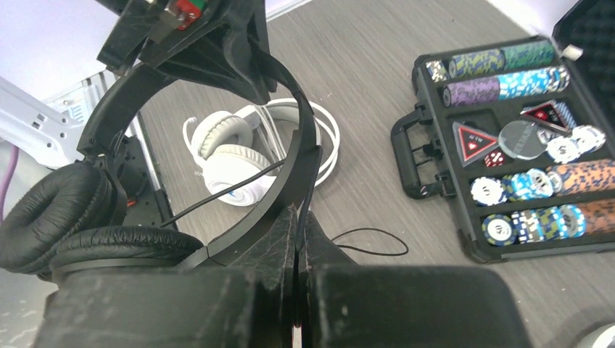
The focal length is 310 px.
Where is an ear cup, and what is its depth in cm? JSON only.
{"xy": [112, 242], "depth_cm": 14.2}
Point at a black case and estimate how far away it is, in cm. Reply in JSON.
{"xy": [584, 30], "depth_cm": 45.5}
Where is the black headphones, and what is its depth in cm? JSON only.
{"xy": [64, 237], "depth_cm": 16.1}
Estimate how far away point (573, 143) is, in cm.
41.3
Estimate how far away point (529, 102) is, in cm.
45.1
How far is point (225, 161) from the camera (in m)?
0.432
